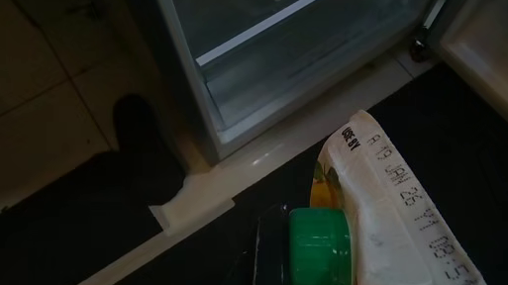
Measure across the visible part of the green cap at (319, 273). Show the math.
Physical size ~ 1.2 cm
Edges: (290, 273), (351, 273)
Size in pixels = 351 - 290 = 61 px
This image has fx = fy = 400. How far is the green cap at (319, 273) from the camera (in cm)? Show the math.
Depth = focal length * physical size / size in pixels = 400 * 1.2 / 61 = 7.9 cm
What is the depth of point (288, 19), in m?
0.52
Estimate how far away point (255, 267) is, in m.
0.08
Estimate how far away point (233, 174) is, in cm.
73.1
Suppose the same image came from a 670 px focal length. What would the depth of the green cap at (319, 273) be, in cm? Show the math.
Depth = focal length * physical size / size in pixels = 670 * 1.2 / 61 = 13.2 cm
